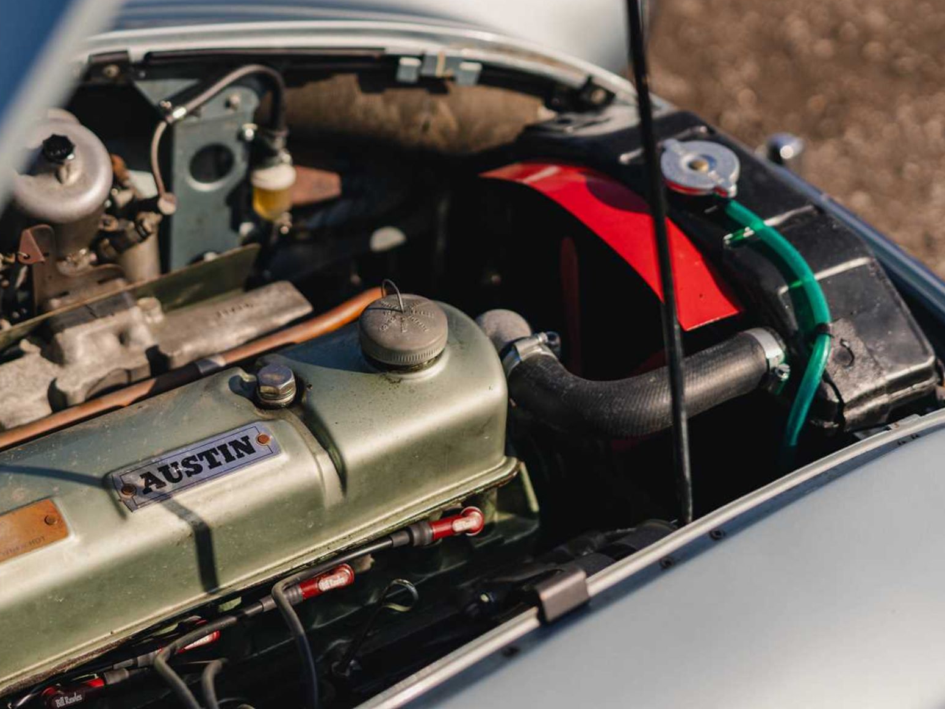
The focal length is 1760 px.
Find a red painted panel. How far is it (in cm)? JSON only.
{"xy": [631, 235], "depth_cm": 132.8}
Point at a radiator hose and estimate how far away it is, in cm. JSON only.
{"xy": [624, 394], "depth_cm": 122.1}
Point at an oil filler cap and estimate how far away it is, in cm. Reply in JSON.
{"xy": [402, 331], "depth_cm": 119.2}
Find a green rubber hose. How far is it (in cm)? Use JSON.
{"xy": [804, 319], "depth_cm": 126.8}
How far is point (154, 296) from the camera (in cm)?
136.9
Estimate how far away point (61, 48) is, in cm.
88.2
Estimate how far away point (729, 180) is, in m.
1.348
